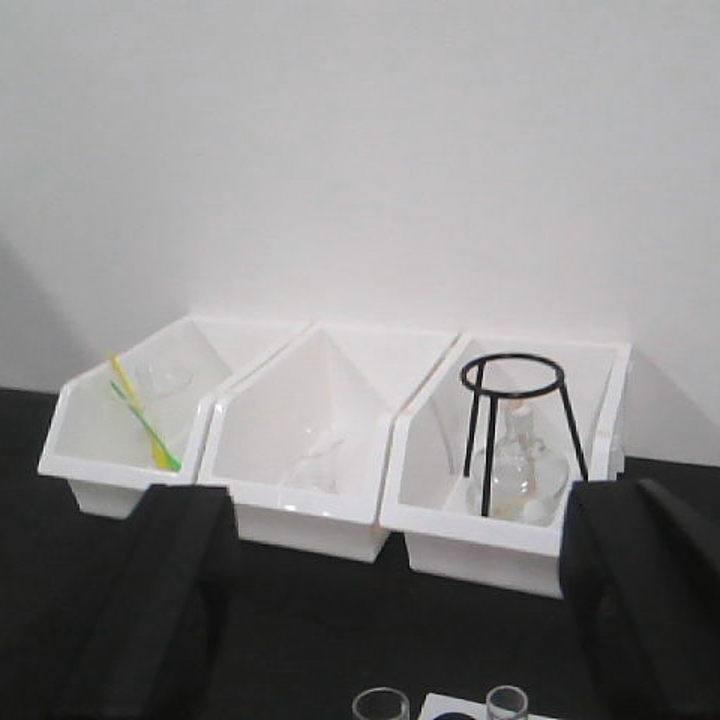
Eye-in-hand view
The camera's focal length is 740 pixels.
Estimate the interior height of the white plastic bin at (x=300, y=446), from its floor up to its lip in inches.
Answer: 4.2
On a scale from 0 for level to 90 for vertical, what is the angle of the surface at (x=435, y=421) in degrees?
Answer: 89
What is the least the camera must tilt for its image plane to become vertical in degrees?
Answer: 22
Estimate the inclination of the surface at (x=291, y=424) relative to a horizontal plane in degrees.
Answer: 87
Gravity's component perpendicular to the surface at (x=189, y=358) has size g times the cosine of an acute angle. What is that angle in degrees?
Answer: 75
